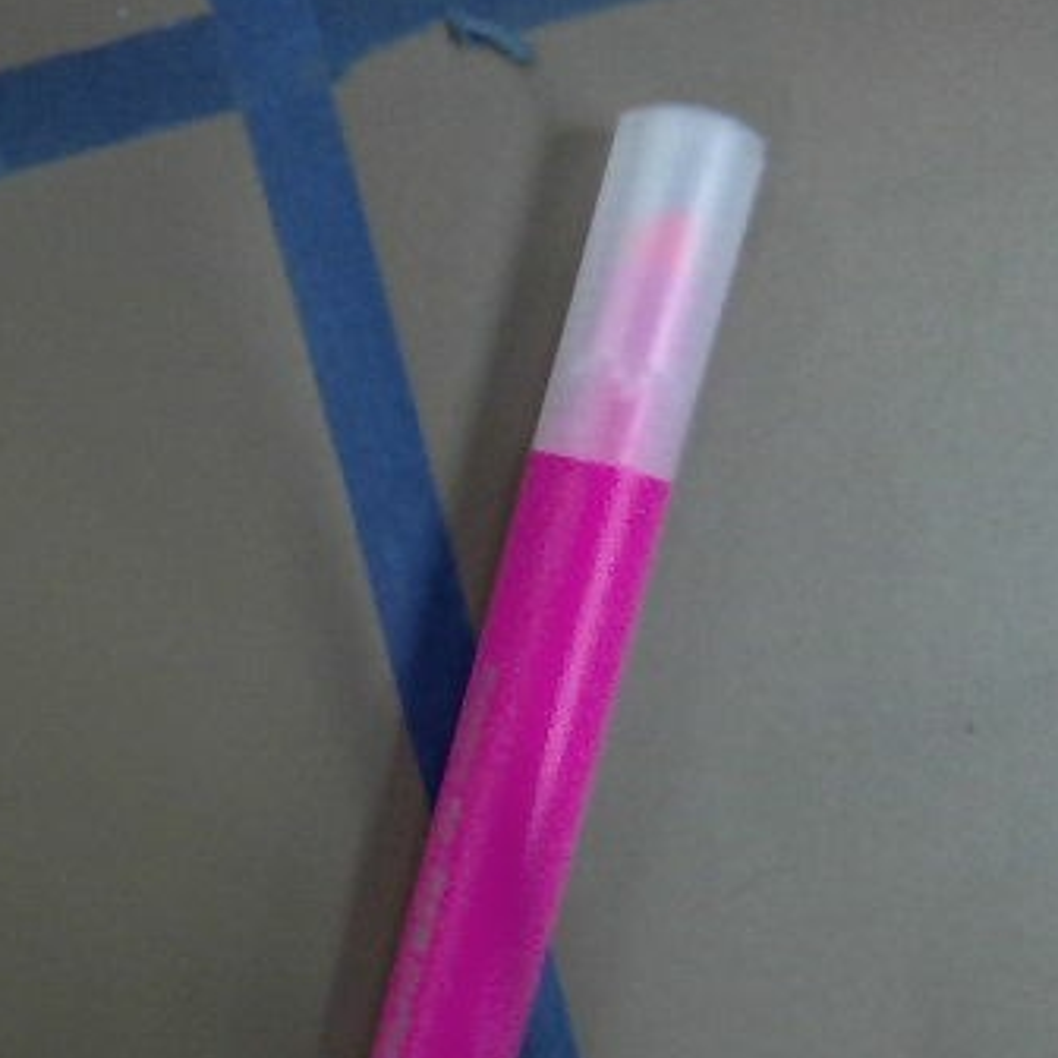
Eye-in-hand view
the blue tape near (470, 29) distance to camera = 152 mm
